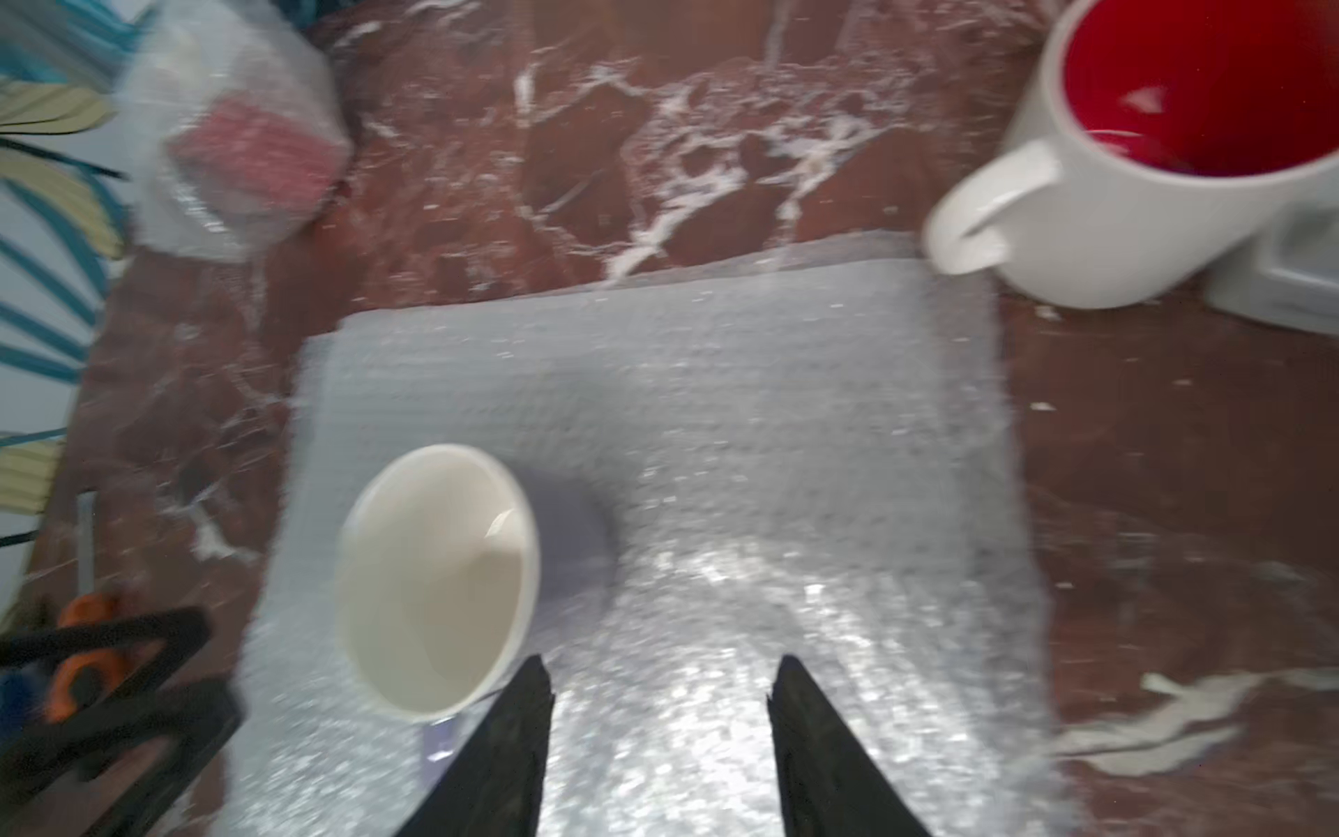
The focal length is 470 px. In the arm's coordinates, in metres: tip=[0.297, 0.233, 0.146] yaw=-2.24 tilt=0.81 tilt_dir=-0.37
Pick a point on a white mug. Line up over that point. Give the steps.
White mug: pixel (1174, 129)
Going straight down, the gripper lands at: (746, 620)
Offset right in the picture ≈ 0.184 m
Offset up in the picture ≈ 0.179 m
Picture right, in the arm's axes = (cos(yaw), sin(yaw)) = (cos(-2.24), sin(-2.24)) = (-0.620, -0.784)
Picture up, in the arm's axes = (-sin(yaw), cos(yaw)) = (0.784, -0.620)
Move = offset right · picture right + offset up · picture up = 0.184 · (-0.620, -0.784) + 0.179 · (0.784, -0.620) = (0.026, -0.255) m
Target = tip + move = (0.297, 0.233) + (0.026, -0.255) = (0.323, -0.022) m
Distance to move = √(0.026² + (-0.255)²) = 0.256 m
Lined up already (within 0.02 m)? 0.256 ≥ 0.02, so no
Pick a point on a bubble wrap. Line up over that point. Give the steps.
Bubble wrap: pixel (778, 416)
Going straight down, the gripper lands at: (746, 620)
Offset right in the picture ≈ 0.021 m
Offset up in the picture ≈ 0.088 m
Picture right, in the arm's axes = (cos(yaw), sin(yaw)) = (cos(-2.24), sin(-2.24)) = (-0.620, -0.784)
Picture up, in the arm's axes = (-sin(yaw), cos(yaw)) = (0.784, -0.620)
Move = offset right · picture right + offset up · picture up = 0.021 · (-0.620, -0.784) + 0.088 · (0.784, -0.620) = (0.056, -0.071) m
Target = tip + move = (0.297, 0.233) + (0.056, -0.071) = (0.353, 0.162) m
Distance to move = √(0.056² + (-0.071)²) = 0.090 m
Lined up already (within 0.02 m)? 0.090 ≥ 0.02, so no
